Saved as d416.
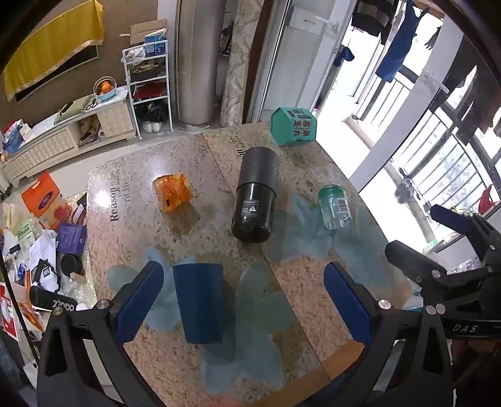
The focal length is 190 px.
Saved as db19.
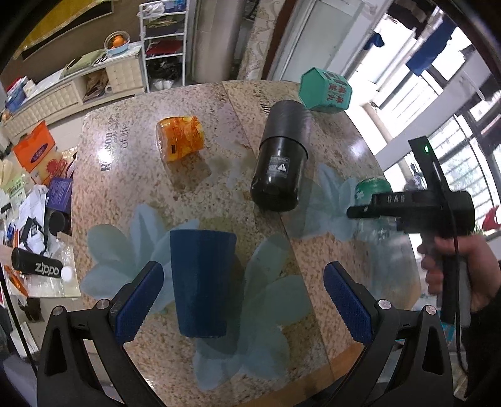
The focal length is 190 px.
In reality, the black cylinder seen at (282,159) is 2.6 inches wide.
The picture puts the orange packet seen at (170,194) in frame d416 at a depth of 11.9 inches.
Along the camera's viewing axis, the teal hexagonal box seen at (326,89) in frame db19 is 12.4 inches out.
